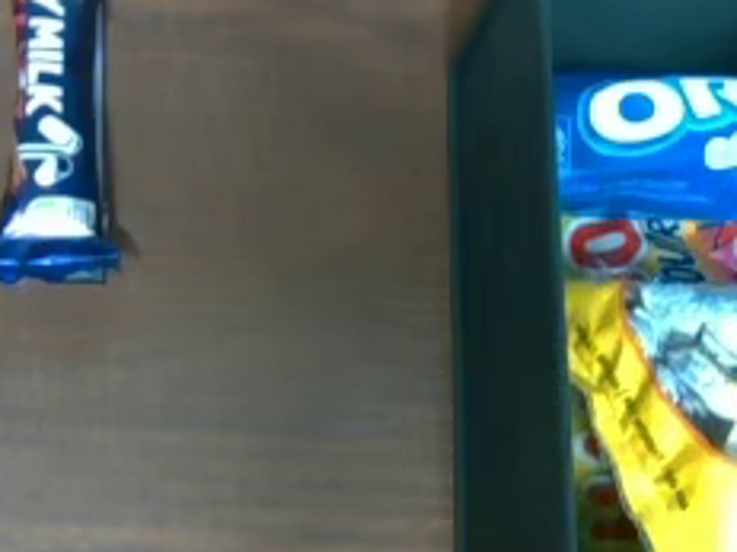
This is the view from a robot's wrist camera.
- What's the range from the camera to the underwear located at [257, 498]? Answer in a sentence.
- I can't tell, because I don't see any underwear.
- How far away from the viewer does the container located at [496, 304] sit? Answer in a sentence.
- I'd estimate 28.3 cm.
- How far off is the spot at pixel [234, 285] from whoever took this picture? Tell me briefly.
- Looks like 31.7 cm.
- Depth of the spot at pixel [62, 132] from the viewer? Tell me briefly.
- Depth: 29.2 cm.
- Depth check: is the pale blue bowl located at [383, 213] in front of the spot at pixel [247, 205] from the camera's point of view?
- I'd need a view that shows the pale blue bowl, and this one doesn't.
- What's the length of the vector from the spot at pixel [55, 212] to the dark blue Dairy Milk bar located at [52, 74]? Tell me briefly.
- Straight line: 4.1 cm.
